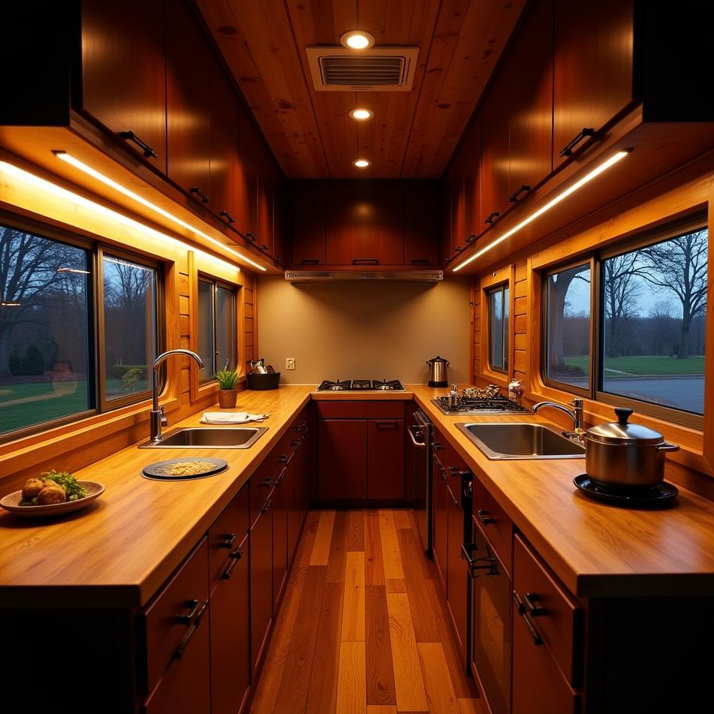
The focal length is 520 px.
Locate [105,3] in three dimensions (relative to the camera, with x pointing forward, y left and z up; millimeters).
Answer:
(1359, 652, 917)

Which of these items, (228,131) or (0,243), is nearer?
(0,243)

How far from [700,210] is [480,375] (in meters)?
2.79

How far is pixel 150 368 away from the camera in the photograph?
267 cm

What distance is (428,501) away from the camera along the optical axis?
10.1ft

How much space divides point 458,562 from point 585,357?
117 centimetres

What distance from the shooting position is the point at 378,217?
14.0ft

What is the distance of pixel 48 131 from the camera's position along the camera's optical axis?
4.10 ft

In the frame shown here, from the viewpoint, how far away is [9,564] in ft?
3.42

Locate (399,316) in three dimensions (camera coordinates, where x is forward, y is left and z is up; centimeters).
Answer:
(458, -38, 36)

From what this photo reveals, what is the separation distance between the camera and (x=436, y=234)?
4.27 m

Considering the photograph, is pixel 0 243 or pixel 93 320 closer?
pixel 0 243

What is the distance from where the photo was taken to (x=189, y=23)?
1.98 metres

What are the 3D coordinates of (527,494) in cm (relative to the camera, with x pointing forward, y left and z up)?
(142, -47, -38)

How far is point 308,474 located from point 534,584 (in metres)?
2.76

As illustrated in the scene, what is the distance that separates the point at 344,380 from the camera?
458 centimetres

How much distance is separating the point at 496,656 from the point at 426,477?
157 centimetres

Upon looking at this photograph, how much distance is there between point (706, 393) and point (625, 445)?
33 centimetres

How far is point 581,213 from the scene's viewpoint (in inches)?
85.6

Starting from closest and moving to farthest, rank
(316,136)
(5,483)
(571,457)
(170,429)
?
(5,483)
(571,457)
(170,429)
(316,136)

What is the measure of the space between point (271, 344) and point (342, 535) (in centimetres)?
183

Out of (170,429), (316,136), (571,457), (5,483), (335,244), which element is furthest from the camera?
(335,244)

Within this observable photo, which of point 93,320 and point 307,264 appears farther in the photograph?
point 307,264
